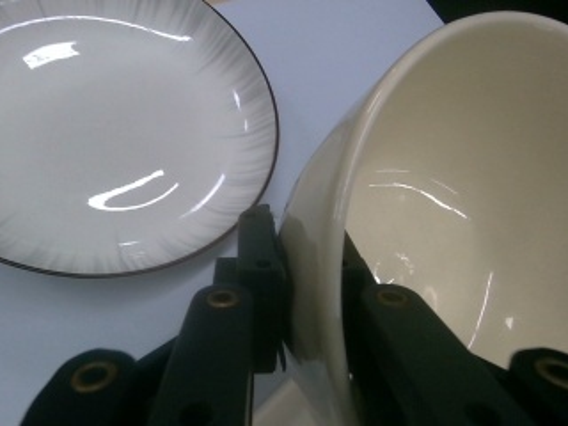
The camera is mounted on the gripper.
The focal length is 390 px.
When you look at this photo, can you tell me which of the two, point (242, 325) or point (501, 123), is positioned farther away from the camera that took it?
point (501, 123)
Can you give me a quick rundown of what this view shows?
A dark two-fingered gripper has its fingers on either side of the rim of a glossy cream bowl on the right. To the left is a shiny pale plate with a dark rim, sitting on a white surface. The top right corner is dark.
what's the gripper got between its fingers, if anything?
The fingers are on either side of the wall of a cream-colored bowl.
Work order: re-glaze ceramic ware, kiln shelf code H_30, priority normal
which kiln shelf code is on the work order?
H_30
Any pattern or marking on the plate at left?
It has faint grey streaks radiating around its border and a thin dark line along the edge.
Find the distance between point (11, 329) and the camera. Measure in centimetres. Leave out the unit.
14.9
